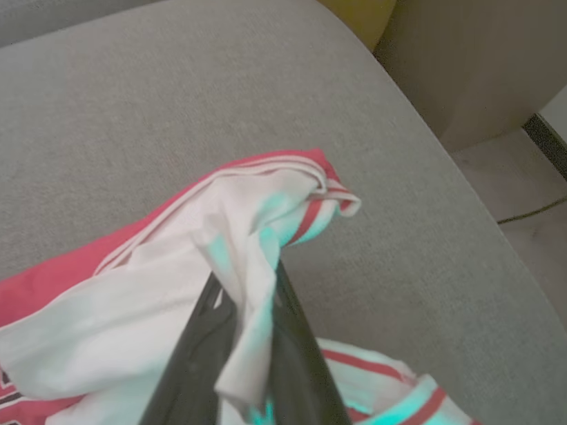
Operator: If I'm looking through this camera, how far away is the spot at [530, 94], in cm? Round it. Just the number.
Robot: 75
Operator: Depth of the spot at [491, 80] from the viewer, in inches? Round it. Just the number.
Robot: 25
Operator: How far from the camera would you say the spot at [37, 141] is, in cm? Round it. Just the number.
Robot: 23
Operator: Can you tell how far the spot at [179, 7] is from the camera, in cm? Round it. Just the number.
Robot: 31
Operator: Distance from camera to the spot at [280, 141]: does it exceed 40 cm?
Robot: no
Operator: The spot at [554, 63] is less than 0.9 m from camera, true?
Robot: yes
